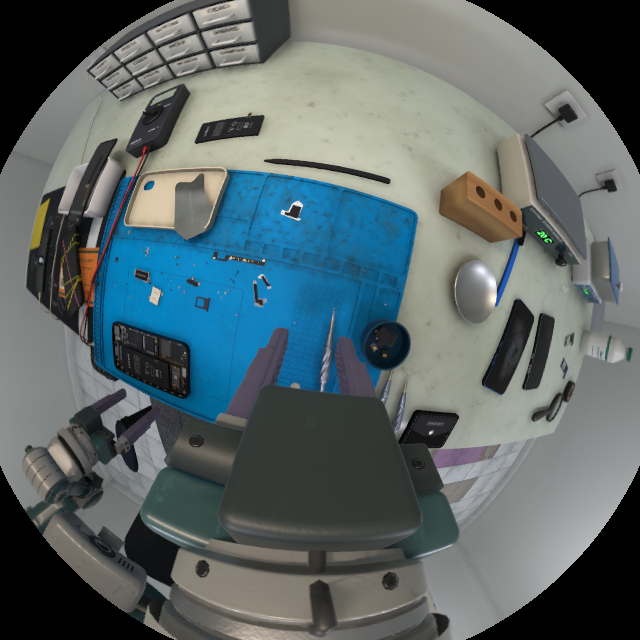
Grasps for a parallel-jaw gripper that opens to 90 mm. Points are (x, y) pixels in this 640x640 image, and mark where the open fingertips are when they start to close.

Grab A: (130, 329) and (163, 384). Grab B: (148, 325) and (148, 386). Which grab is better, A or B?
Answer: B

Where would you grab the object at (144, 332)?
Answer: [[146, 325], [148, 387]]

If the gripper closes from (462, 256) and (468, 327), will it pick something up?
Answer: Yes

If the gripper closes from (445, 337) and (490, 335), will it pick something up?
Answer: No

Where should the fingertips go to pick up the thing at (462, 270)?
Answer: [[472, 256], [472, 326]]

